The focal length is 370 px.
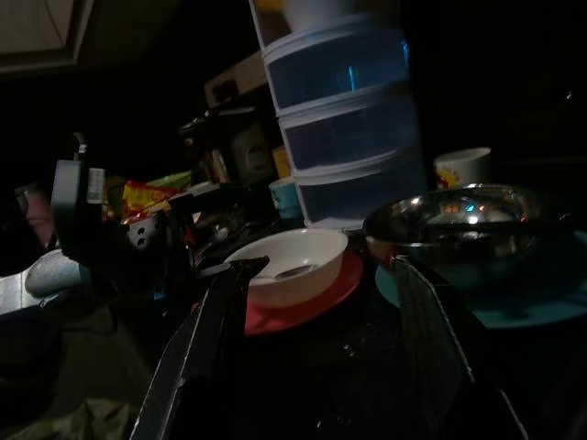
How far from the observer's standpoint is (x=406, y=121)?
57.1 cm

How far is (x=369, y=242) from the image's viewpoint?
35.9 centimetres

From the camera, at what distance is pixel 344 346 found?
0.32m

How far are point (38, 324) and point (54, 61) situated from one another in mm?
1013

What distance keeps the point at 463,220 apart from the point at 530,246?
0.11 meters

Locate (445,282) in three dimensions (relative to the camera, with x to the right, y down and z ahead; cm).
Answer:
(3.6, 1.6, 8.6)

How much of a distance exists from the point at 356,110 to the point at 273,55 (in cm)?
15.2

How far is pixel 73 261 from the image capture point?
295 mm

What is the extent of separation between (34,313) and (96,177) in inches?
5.11

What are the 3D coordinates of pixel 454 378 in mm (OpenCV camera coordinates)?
(30, 31, 69)

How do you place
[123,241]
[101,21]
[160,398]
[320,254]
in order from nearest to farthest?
1. [160,398]
2. [123,241]
3. [320,254]
4. [101,21]

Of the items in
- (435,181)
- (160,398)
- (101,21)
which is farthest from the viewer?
(101,21)

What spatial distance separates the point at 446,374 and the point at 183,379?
5.0 cm

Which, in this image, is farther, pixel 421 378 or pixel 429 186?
pixel 429 186

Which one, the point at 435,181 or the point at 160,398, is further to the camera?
the point at 435,181

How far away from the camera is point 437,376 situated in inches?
2.97

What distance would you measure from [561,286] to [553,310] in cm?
3.1

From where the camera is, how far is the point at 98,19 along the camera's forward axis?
0.90m

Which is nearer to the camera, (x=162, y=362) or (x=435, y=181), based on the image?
(x=162, y=362)

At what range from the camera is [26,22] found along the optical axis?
2.878 feet

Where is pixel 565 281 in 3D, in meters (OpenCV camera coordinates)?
(0.214, 0.054, 0.287)

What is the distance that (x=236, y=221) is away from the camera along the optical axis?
2.646 feet

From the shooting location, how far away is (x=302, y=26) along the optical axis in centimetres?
55.7
